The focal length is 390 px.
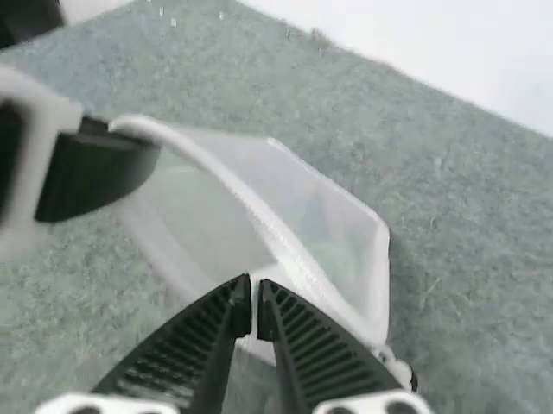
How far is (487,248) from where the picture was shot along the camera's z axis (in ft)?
1.145

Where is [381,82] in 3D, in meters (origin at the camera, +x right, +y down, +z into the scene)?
(0.129, -0.166, 0.516)

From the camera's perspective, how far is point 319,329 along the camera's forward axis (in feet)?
0.327

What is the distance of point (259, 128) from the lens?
1.493ft

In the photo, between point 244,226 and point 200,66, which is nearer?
point 244,226

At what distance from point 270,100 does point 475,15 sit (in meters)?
0.254

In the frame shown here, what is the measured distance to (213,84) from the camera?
0.506 meters

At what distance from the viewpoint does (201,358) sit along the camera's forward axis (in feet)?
0.293

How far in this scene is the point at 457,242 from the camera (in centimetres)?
35.5

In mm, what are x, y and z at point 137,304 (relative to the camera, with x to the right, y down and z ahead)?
(-103, 68, 276)

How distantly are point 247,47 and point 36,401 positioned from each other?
0.482 meters

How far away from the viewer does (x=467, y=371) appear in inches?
10.50

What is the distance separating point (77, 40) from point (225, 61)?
0.738 ft

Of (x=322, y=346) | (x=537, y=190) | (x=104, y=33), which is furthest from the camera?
(x=104, y=33)

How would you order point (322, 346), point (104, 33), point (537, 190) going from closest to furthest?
point (322, 346), point (537, 190), point (104, 33)

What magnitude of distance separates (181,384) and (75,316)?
0.231 metres

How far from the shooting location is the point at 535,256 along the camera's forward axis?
342 millimetres

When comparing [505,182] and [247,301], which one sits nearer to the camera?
[247,301]

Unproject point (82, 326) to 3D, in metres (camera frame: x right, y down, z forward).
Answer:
(-0.138, 0.082, 0.267)

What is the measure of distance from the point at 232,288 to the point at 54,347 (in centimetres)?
20.5

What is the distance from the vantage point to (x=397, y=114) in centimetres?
48.2

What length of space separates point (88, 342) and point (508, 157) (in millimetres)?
445

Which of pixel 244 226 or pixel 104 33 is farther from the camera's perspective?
pixel 104 33
